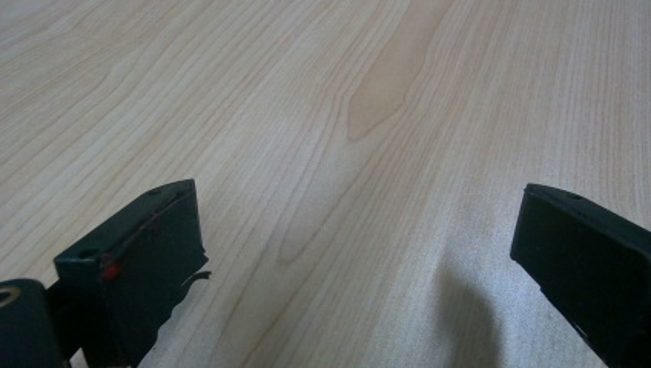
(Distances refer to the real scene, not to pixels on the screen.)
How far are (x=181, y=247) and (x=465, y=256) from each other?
0.291ft

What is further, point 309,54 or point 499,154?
point 309,54

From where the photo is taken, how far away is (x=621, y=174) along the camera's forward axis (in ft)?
0.42

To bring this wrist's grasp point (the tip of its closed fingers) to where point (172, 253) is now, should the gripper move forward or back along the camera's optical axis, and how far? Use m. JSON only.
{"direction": "back", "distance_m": 0.037}

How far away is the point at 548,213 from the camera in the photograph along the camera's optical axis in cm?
7.7

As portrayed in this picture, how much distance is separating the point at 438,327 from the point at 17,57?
24.0cm

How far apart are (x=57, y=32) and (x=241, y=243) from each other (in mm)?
178

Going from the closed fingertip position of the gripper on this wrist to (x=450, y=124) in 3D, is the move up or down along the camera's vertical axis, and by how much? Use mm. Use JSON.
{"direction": "up", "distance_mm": 33}

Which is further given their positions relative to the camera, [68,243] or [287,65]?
[287,65]

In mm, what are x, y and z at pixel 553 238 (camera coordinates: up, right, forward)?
(-12, 53, 76)

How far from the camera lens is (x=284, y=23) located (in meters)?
0.19

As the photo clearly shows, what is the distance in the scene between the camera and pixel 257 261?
0.11 metres

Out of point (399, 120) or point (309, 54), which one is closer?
point (399, 120)

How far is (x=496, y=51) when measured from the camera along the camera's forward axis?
0.561 ft

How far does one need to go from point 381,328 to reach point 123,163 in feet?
0.39

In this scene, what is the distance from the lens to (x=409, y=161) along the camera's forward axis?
13.4cm

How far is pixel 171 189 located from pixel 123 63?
130 millimetres

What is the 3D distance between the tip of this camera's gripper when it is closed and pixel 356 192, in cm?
1.4

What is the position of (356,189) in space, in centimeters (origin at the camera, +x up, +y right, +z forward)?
(-0.2, 1.2, 12.8)

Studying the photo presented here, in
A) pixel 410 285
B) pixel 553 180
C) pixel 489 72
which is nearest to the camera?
pixel 410 285

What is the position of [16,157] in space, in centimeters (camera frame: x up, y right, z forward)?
(1.2, -13.1, 14.0)

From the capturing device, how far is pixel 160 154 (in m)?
0.14

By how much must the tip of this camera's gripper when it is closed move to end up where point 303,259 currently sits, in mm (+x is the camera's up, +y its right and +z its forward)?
(-18, -17, 0)

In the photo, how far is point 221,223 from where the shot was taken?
121mm

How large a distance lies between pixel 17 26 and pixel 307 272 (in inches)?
8.87

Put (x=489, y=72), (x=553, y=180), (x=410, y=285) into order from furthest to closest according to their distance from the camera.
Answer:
(x=489, y=72) > (x=553, y=180) > (x=410, y=285)

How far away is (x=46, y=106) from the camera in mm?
156
